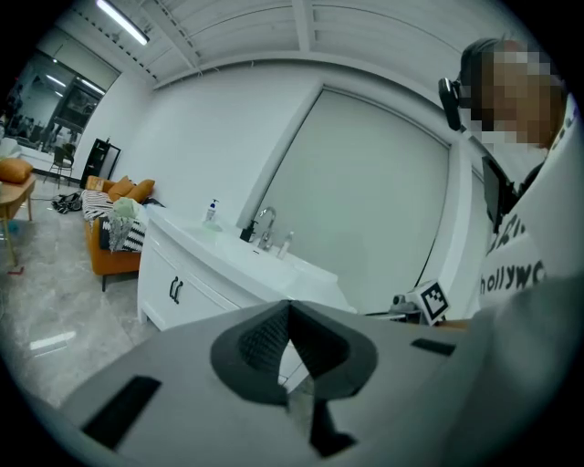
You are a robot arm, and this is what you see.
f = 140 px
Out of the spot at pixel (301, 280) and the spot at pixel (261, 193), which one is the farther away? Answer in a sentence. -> The spot at pixel (261, 193) is more distant.
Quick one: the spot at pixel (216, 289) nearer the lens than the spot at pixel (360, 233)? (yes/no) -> Yes.
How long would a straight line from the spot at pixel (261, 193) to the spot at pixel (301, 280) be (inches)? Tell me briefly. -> approx 29.9 in
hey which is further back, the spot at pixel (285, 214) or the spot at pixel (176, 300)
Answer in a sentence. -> The spot at pixel (285, 214) is the farther one.
